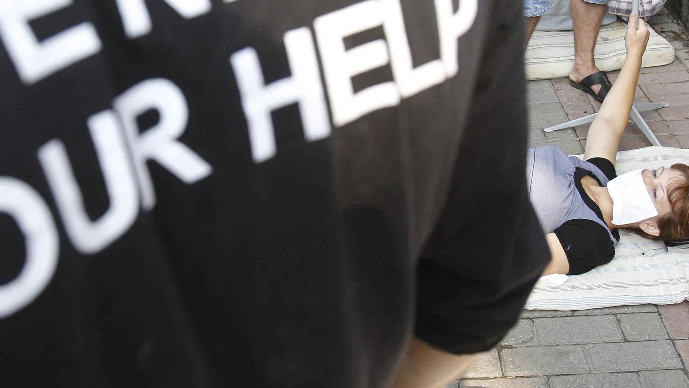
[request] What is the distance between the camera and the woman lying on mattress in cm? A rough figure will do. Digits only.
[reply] 291
